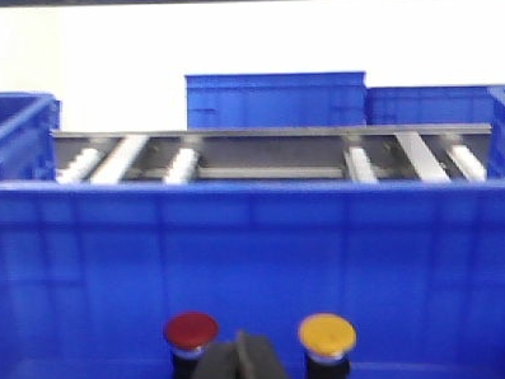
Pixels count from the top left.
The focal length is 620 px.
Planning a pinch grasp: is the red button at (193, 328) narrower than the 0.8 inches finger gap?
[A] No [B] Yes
A
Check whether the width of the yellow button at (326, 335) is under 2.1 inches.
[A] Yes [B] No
A
